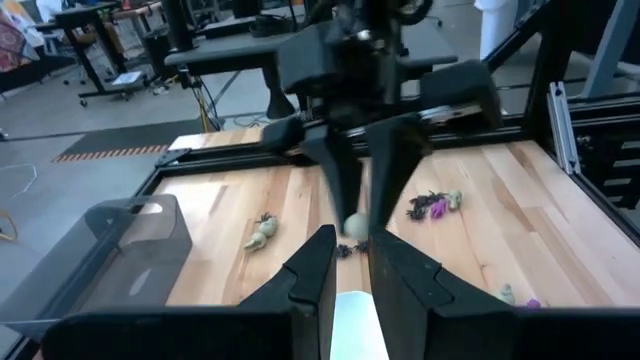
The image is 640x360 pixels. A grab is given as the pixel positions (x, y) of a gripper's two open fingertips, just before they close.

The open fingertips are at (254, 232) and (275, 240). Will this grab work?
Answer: Yes

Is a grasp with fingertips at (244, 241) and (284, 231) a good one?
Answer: Yes

